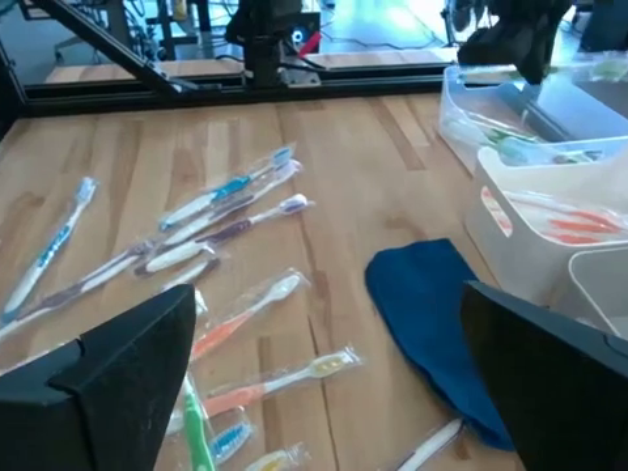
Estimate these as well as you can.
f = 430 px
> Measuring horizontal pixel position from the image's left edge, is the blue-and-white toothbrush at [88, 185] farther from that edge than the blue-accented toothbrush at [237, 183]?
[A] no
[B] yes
[A] no
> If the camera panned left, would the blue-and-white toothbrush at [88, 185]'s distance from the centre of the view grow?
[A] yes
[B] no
[B] no
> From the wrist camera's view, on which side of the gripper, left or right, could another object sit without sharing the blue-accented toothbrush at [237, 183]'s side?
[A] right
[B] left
[A] right
